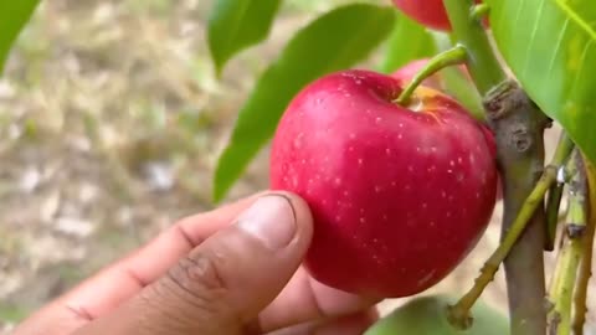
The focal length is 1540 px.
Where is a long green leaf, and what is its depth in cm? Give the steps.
Location: (296, 73)
Endpoints: (214, 195), (370, 6)
Size in the image = √((370 − 214)² + (195 − 6)²) = 245 px
Real size ≈ 8.2 cm
Distance = focal length × real size / size in the image = 1540 × 8.2 / 245 = 51.5 cm
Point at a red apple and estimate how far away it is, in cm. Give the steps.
Location: (384, 181)
Endpoints: (309, 84), (451, 268)
Size in the image = √((451 − 309)² + (268 − 84)²) = 232 px
Real size ≈ 5.8 cm
Distance = focal length × real size / size in the image = 1540 × 5.8 / 232 = 38.5 cm
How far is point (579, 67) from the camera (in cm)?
34.8
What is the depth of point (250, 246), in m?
0.425
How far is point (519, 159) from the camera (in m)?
0.392
